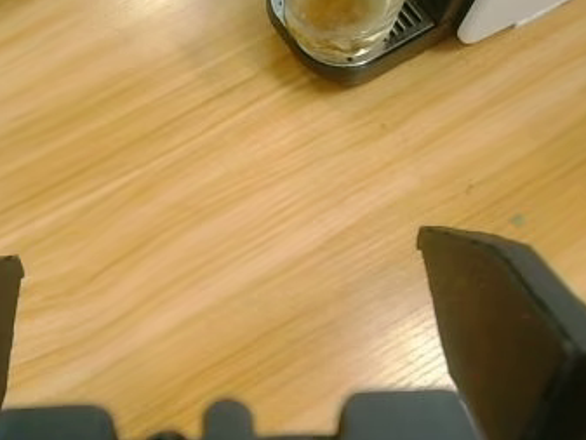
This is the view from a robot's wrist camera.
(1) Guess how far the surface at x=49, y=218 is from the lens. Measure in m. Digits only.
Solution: 0.280
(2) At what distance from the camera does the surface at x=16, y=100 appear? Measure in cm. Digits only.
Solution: 30.5
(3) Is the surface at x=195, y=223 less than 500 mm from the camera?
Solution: Yep
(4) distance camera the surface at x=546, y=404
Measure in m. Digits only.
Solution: 0.081
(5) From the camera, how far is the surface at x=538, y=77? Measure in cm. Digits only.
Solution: 35.7
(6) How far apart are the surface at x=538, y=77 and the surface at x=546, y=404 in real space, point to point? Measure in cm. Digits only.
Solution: 31.8
